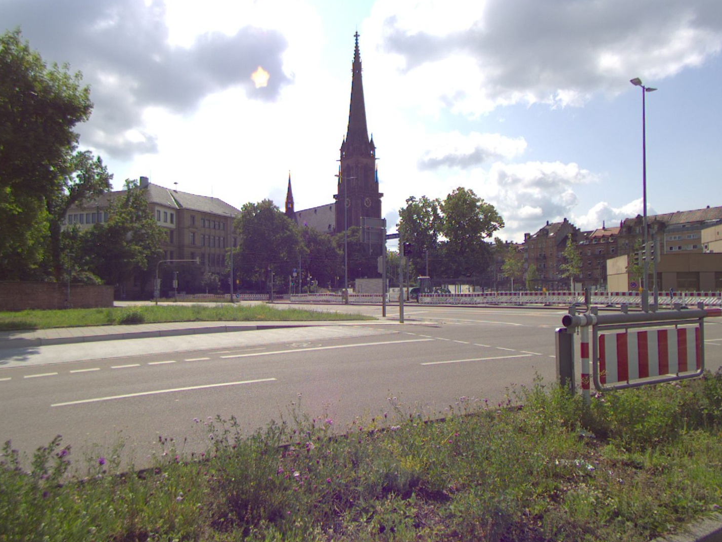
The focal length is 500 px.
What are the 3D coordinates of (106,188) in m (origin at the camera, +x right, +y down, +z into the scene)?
(-32.03, -10.04, 60.09)

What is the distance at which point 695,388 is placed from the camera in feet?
20.1

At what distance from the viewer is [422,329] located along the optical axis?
1466 centimetres

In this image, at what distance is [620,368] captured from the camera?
5.68 meters

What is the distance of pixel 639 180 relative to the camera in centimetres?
2987

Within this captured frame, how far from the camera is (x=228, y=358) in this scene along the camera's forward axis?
9348 mm

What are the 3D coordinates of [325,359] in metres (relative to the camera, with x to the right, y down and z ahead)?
(-0.64, 1.52, 8.95)

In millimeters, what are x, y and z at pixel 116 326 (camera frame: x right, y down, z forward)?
(-7226, 1565, 14115)

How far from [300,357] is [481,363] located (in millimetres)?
3261

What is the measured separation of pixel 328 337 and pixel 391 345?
2063mm

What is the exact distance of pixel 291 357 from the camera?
9.20m

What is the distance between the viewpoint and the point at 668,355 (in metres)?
6.44

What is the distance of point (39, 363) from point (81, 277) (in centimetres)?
4064

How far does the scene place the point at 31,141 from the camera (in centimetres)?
1680

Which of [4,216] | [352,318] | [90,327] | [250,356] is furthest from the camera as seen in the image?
[4,216]

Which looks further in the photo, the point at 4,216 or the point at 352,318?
the point at 4,216

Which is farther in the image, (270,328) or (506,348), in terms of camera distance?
(270,328)

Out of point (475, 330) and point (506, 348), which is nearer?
point (506, 348)

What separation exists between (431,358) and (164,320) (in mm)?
10350

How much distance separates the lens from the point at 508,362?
9.03 meters

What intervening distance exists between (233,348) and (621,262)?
42.9m

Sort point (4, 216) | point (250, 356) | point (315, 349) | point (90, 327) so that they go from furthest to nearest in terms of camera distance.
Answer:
point (4, 216) > point (90, 327) > point (315, 349) > point (250, 356)

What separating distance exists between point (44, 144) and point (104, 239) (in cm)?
4239
